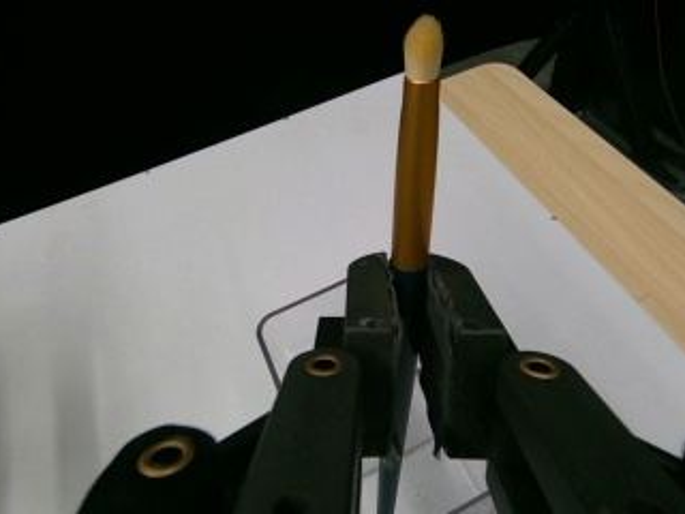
### From end to end, how long is the gold ferrule?
3.5cm

### How far away does the gold ferrule sit from the point where this was shot?
8.2cm

